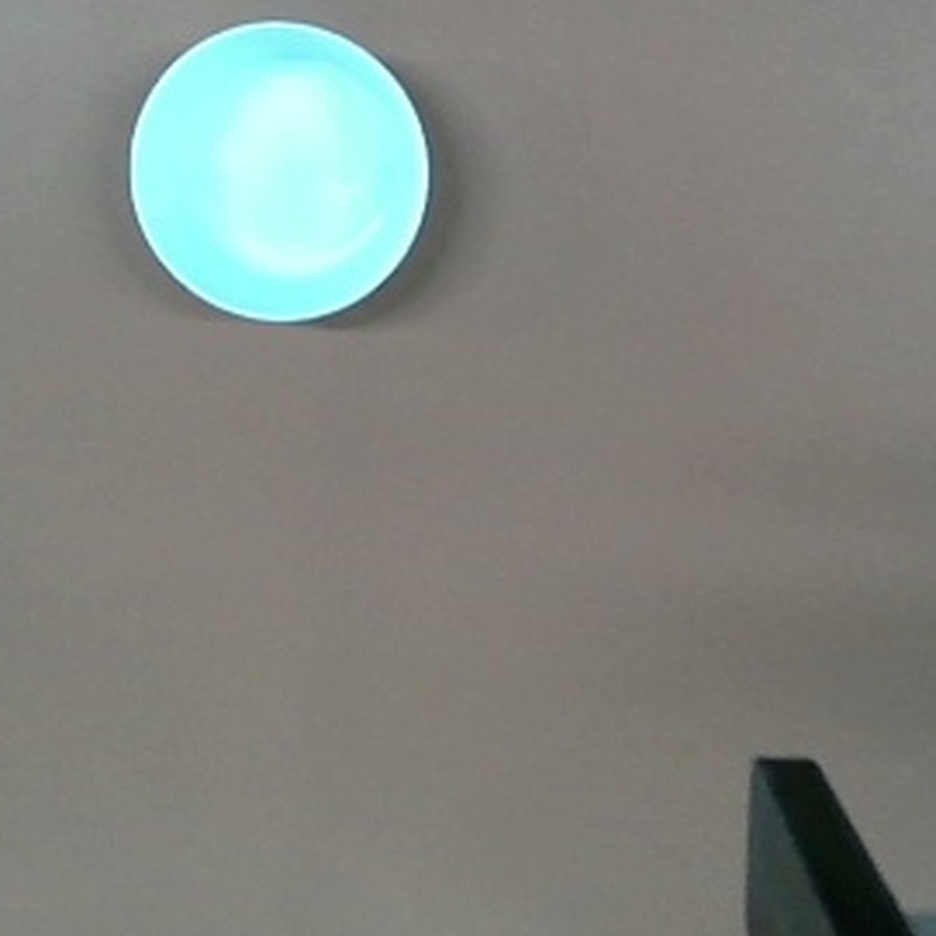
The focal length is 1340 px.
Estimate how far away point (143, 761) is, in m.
0.620
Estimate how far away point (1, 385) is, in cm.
59.7
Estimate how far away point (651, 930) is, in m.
0.626
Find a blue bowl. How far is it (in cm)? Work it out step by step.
Pixel: (278, 139)
Opposite edges: (279, 22), (279, 319)
Apparent span = 319 - 22 = 297 px
Physical span ~ 12.3 cm
Depth = focal length * physical span / apparent span = 1340 * 12.3 / 297 = 55.5 cm
